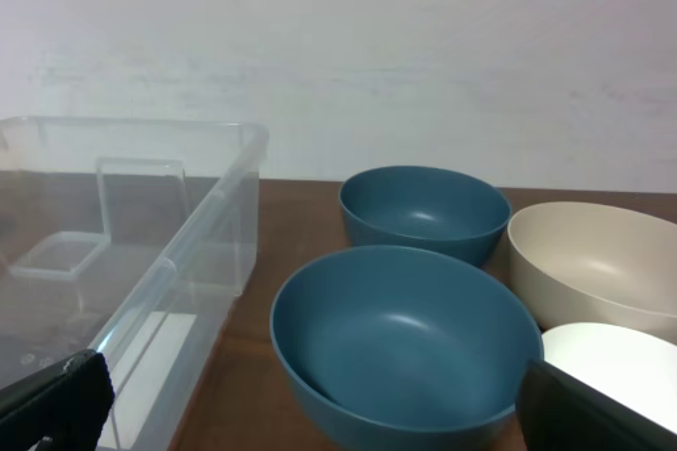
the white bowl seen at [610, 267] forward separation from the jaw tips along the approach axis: 291 millimeters
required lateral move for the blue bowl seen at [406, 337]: right
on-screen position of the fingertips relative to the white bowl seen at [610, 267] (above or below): below
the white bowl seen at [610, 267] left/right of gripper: right
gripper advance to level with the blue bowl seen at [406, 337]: 201 millimeters
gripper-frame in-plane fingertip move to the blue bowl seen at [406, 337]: right by 77 millimeters / down by 142 millimeters
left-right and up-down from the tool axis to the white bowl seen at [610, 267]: right by 292 millimeters / down by 128 millimeters
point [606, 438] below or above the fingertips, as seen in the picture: below
